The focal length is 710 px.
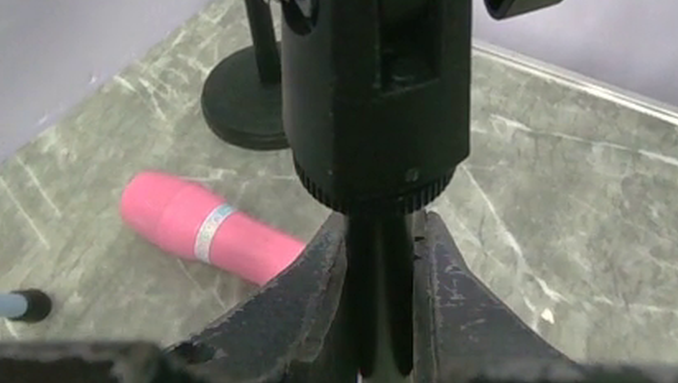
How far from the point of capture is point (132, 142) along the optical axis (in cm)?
53.8

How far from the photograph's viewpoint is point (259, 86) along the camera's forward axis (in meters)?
0.539

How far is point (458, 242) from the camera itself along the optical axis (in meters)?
0.452

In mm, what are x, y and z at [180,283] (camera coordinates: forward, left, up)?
(455, 96, -56)

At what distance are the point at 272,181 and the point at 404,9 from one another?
1.378 feet

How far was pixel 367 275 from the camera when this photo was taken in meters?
0.106

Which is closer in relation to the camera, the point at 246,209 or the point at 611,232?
the point at 611,232

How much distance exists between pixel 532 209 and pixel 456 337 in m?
0.400

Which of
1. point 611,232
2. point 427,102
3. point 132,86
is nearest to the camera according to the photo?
point 427,102

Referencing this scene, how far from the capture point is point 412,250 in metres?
0.113

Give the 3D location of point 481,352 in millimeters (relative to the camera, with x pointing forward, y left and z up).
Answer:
(77, -16, -17)

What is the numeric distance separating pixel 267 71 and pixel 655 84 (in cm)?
31.3

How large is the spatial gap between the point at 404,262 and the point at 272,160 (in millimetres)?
409

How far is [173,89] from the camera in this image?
572 mm

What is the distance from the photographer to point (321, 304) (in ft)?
0.310

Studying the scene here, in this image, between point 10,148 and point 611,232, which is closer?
point 611,232

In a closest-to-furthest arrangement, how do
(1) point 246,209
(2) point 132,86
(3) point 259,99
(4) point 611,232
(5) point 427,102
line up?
(5) point 427,102, (4) point 611,232, (1) point 246,209, (3) point 259,99, (2) point 132,86

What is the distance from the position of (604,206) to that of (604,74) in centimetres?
16.6

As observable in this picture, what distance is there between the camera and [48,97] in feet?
1.809

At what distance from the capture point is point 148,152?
0.530 metres

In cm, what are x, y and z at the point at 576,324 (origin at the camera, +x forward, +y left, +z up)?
(40.8, -14.0, -7.8)

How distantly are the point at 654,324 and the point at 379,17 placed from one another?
14.90 inches

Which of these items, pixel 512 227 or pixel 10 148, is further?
pixel 10 148
